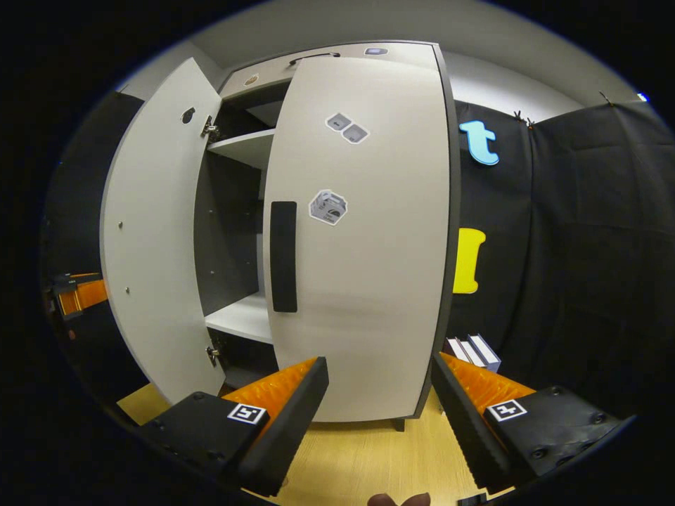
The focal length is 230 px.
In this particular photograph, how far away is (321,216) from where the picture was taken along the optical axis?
0.293 m

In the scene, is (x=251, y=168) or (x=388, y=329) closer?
(x=388, y=329)

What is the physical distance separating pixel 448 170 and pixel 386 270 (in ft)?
0.612

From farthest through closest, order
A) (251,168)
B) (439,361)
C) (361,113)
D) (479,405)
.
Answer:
(251,168) → (361,113) → (439,361) → (479,405)

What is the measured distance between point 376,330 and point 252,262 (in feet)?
1.705

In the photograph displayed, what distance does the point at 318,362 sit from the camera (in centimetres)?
13.4

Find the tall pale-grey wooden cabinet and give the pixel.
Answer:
(345,63)

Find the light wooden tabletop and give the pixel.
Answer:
(359, 459)

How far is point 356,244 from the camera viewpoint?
0.970ft

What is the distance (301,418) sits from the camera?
8.3cm

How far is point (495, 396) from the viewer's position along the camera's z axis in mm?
64

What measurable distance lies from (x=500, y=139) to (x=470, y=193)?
391 millimetres

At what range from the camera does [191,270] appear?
1.355 ft

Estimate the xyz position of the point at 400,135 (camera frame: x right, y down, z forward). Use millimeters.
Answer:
(82, -192, 271)

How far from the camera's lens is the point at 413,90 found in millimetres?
258

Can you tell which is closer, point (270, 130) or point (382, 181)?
point (382, 181)

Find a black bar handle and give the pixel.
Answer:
[283,257]

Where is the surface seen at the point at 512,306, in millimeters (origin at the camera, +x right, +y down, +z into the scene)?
(818, 287, 798)

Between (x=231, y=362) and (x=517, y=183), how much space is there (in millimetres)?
1342

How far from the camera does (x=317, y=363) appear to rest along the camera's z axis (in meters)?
0.132
